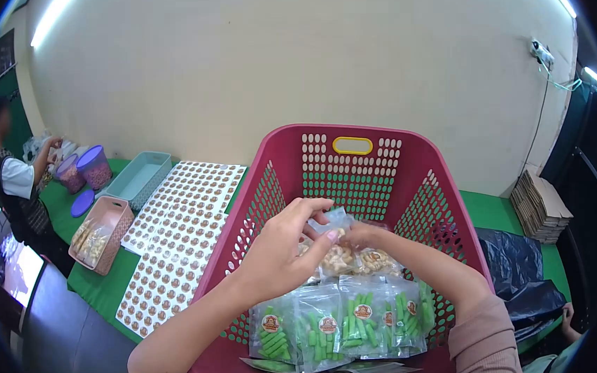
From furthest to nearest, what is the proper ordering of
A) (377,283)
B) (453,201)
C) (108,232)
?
(108,232)
(377,283)
(453,201)

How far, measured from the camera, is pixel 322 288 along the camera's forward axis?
384 millimetres

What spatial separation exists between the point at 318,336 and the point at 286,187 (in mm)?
377

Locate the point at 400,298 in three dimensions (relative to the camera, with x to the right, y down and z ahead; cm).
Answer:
(20.4, 22.2, 35.0)

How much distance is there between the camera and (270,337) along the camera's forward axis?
30.6 centimetres

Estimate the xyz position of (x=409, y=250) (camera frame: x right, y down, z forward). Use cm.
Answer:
(17.7, 10.1, 29.9)

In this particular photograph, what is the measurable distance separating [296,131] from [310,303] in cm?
38.9

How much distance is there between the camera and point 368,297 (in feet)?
1.199

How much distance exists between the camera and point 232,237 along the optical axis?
0.316 m

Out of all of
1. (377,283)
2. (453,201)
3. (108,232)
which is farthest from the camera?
(108,232)

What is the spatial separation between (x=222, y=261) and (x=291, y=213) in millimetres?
155

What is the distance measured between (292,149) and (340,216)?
206 millimetres

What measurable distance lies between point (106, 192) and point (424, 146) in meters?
1.184

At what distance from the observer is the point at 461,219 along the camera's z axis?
0.309m

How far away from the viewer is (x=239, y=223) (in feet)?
1.135

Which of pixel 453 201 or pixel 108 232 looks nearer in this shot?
pixel 453 201

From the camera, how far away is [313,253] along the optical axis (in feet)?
0.621

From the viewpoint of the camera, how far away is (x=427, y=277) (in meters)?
0.254

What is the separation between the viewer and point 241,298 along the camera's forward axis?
16.4 centimetres

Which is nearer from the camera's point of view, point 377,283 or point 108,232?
point 377,283

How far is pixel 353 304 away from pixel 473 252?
240 mm

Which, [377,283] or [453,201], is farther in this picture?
[377,283]

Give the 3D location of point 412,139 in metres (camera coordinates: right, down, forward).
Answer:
(0.282, -0.115, 0.470)
